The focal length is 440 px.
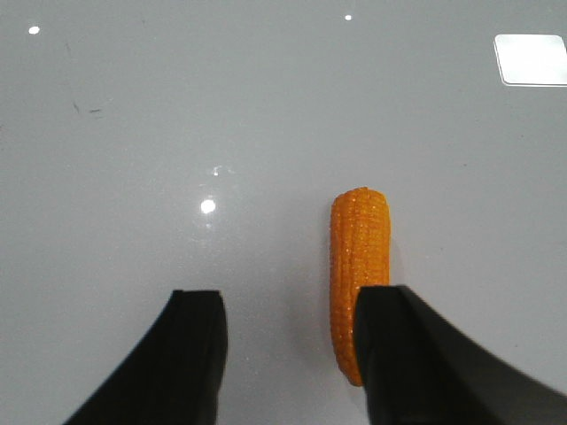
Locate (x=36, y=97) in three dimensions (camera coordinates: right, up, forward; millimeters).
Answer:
(-245, 105, 442)

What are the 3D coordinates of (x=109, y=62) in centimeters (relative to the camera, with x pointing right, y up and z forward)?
(-18.0, 14.8, 46.4)

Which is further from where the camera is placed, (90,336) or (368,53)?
(368,53)

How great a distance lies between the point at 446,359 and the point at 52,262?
1.119ft

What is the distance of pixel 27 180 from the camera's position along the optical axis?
1.281 feet

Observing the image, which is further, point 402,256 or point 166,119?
point 166,119

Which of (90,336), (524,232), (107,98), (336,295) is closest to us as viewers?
(336,295)

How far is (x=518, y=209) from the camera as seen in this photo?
354mm

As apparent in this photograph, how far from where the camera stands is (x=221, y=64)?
1.493ft

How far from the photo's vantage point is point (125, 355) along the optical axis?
0.312 meters

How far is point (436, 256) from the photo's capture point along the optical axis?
337mm

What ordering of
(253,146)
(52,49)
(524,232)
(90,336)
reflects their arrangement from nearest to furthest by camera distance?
(90,336), (524,232), (253,146), (52,49)

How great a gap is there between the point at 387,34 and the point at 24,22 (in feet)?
1.345

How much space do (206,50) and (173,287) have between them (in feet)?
0.861

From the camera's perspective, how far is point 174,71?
45.2 centimetres

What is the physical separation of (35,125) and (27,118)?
14 millimetres

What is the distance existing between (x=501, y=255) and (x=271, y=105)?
0.784 ft

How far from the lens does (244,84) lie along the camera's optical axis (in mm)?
439

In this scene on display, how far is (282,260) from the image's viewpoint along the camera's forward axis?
34.2 cm

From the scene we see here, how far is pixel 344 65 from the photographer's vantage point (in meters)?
0.445

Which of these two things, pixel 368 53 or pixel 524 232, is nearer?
pixel 524 232

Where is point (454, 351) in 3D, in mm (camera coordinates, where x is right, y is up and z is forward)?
(33, -29, 84)

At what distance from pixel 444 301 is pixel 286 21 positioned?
336mm
